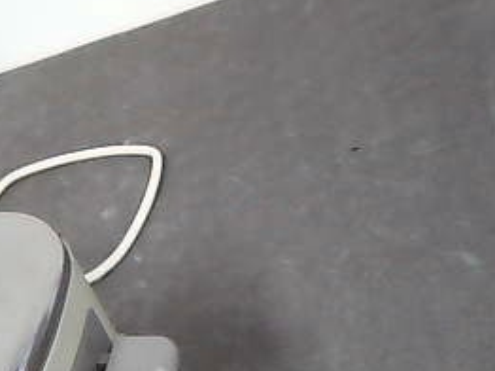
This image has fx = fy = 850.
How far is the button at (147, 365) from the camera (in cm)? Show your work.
True span: about 2.9 cm
Opposite edges: (107, 364), (177, 367)
Span in the image = sqrt((177 - 107)^2 + (367 - 364)^2) = 70 px
Depth = focal length * true span / span in the image = 850 * 2.9 / 70 = 35.2 cm
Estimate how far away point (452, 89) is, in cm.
59.6
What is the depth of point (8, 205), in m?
0.68
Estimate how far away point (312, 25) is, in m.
0.72
